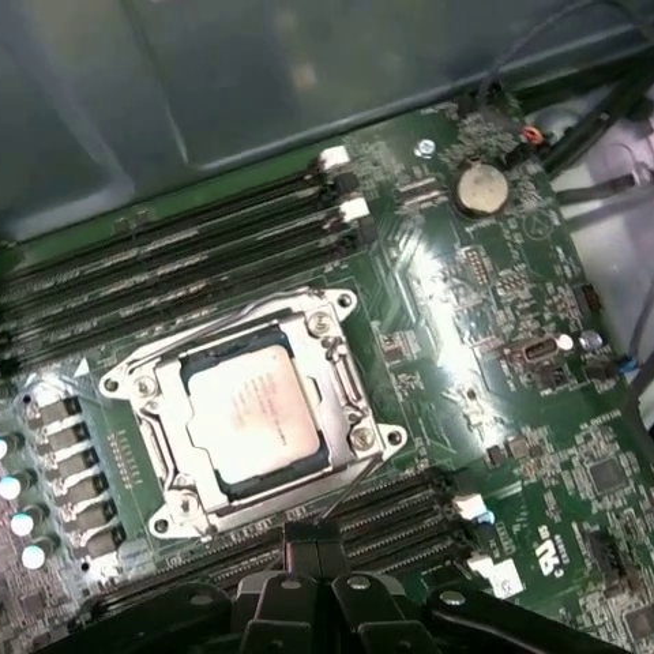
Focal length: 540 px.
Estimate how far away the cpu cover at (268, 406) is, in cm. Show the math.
Actual size ~ 8.3 cm
Edge pixels: (149, 450), (358, 374)
Size in pixels = sqrt((358 - 149)**2 + (450 - 374)**2) = 222 px
Depth = focal length * actual size / size in pixels = 540 * 8.3 / 222 = 20.2 cm
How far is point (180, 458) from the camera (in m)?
0.20
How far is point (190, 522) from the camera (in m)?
0.20
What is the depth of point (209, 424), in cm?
19.9
